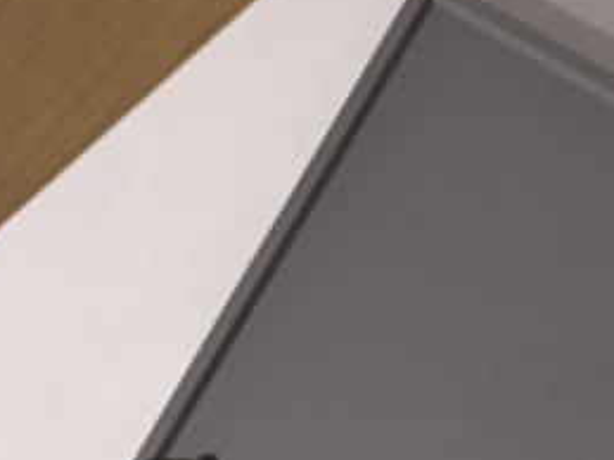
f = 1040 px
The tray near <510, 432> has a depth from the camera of 35.6 centimetres.
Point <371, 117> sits 37.8 centimetres from the camera.
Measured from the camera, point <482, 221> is 36.6 centimetres away.
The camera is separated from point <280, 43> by 39.1 centimetres.
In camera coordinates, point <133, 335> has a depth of 39.2 centimetres.
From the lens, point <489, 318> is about 36.2 centimetres away.
